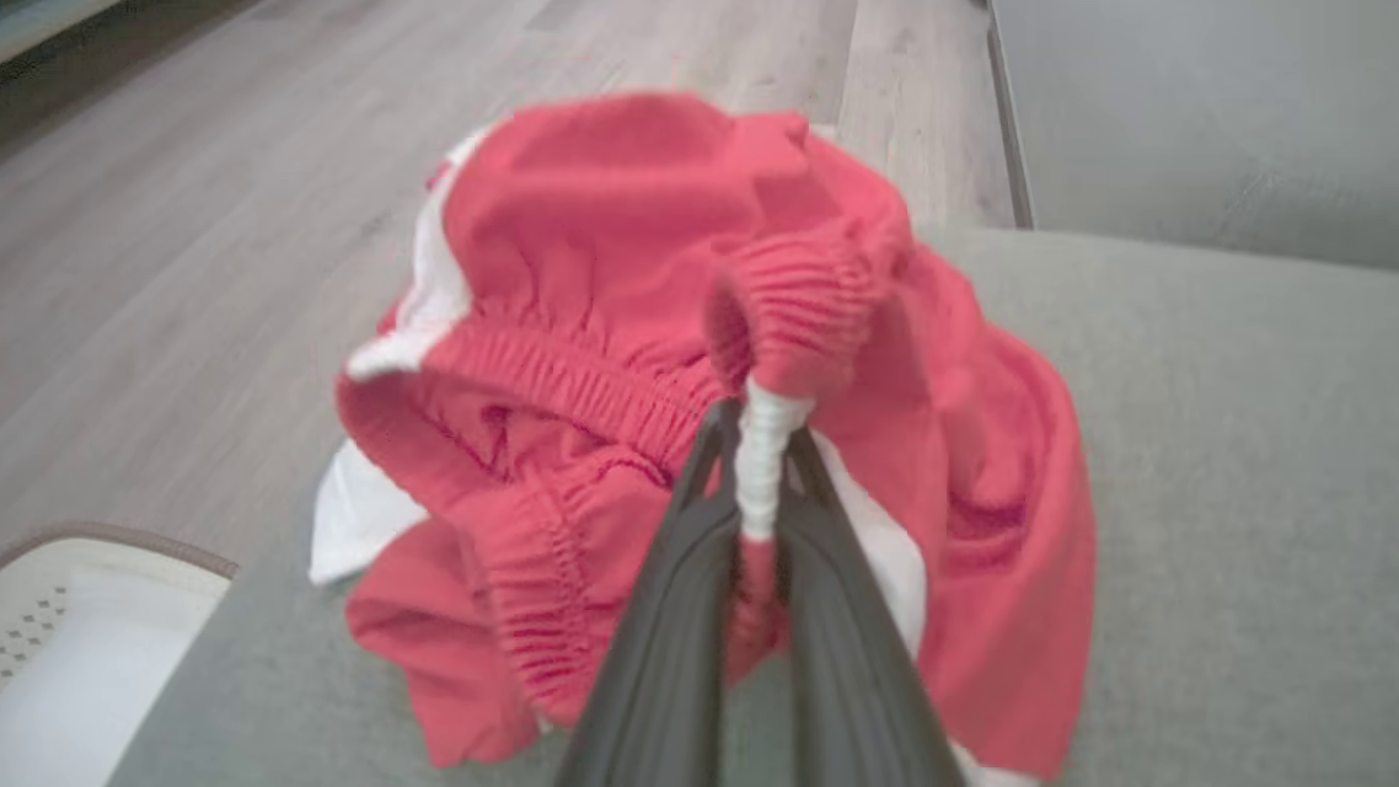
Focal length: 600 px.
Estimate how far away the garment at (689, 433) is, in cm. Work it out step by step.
Real size ≈ 18.9 cm
Edge pixels: (344, 422), (1079, 447)
Size in the image = √((1079 − 344)² + (447 − 422)²) = 735 px
Distance from the camera = focal length × real size / size in the image = 600 × 18.9 / 735 = 15.4 cm
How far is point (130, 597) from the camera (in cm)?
44.9
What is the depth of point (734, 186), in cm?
16.3
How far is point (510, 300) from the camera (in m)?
0.150
